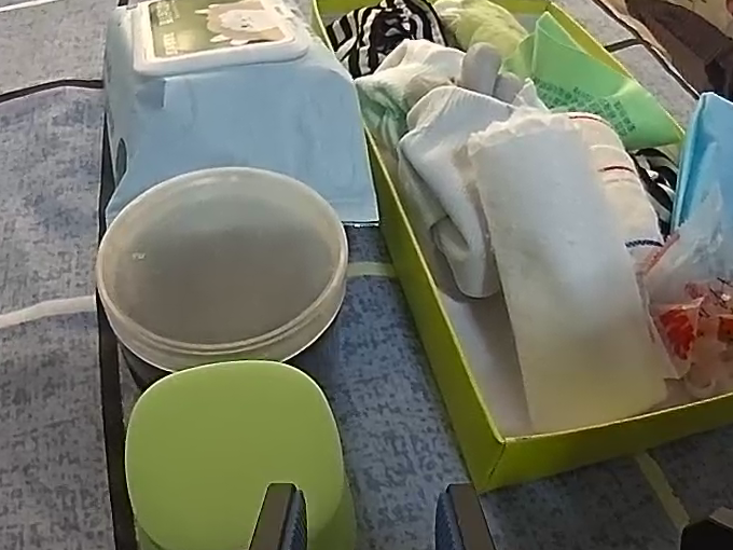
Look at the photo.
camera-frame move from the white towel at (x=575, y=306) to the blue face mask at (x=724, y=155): 7.0 cm right, 5.8 cm up and 2.0 cm forward
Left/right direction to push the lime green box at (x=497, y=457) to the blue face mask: right.
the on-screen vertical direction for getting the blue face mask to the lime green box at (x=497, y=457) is down
